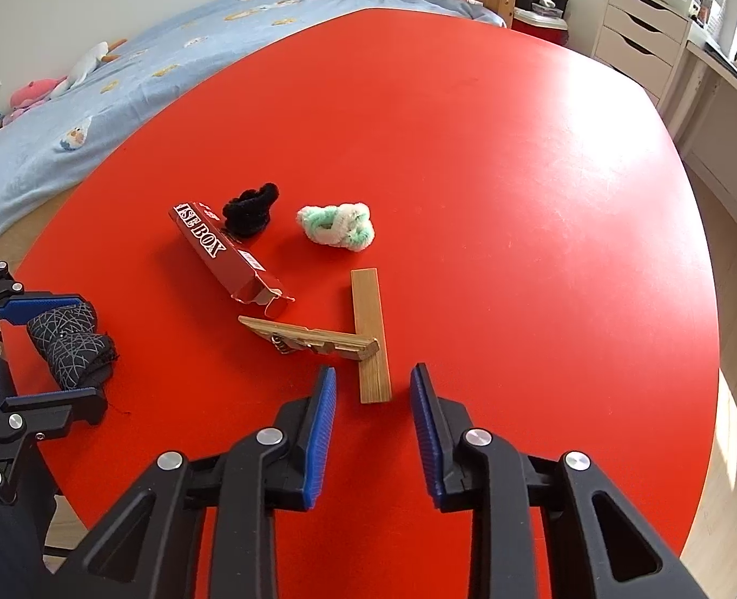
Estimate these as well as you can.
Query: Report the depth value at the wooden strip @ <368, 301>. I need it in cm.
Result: 14.0
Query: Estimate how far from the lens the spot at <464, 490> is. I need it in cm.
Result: 6.4
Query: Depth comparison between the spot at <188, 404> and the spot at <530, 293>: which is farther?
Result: spot at <530, 293>
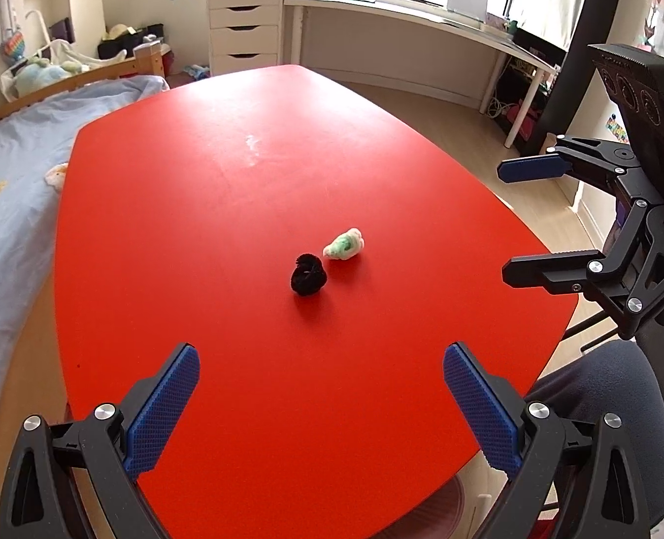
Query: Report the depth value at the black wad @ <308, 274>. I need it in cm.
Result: 23.7
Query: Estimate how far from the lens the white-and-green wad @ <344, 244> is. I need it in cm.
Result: 25.9
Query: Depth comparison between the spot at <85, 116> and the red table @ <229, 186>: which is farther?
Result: spot at <85, 116>
